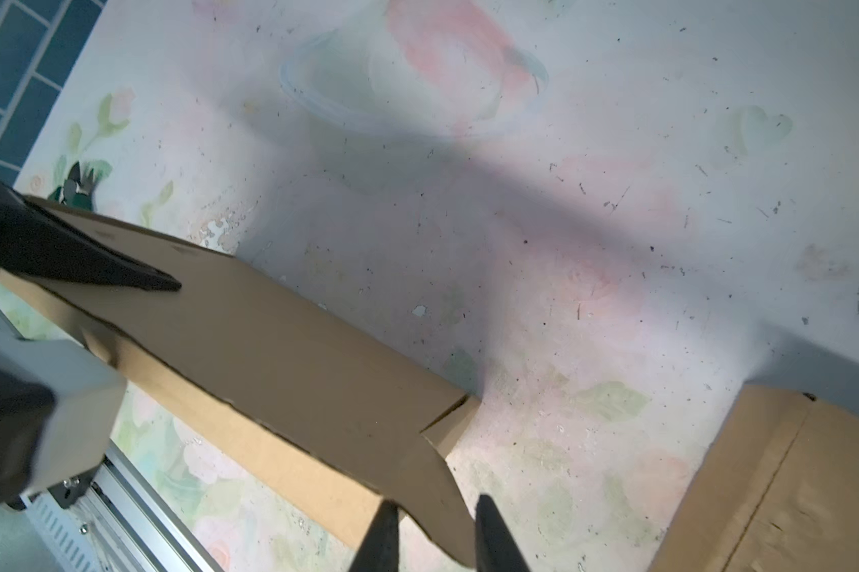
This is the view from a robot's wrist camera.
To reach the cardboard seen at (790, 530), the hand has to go right.
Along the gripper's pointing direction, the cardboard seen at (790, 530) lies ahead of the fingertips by 57 millimetres.
